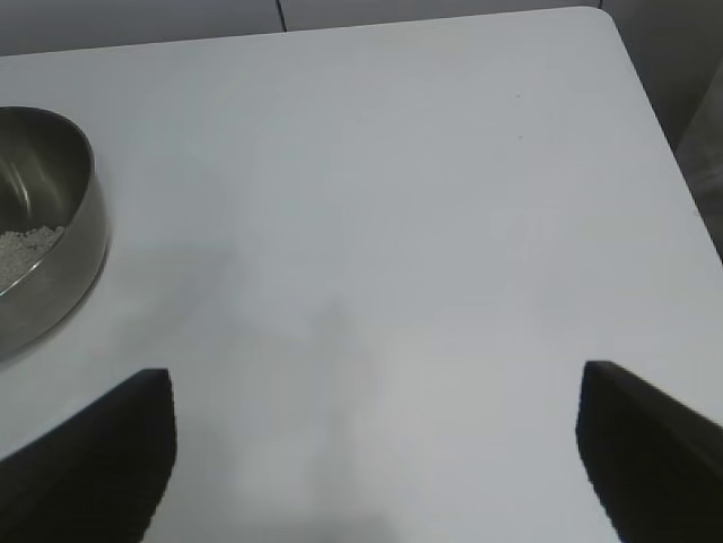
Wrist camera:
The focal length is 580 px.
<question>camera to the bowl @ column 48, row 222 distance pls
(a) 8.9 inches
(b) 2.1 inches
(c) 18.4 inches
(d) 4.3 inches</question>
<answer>c</answer>
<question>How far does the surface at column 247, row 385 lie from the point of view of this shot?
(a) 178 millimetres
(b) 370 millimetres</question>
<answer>b</answer>
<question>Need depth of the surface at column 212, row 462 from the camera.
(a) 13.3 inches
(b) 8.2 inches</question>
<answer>a</answer>
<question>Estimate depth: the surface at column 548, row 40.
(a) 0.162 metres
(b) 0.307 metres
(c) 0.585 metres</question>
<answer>c</answer>
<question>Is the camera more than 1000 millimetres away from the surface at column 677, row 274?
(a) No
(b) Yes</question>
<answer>a</answer>
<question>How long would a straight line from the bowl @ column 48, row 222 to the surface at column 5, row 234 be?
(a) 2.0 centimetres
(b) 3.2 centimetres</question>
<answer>b</answer>
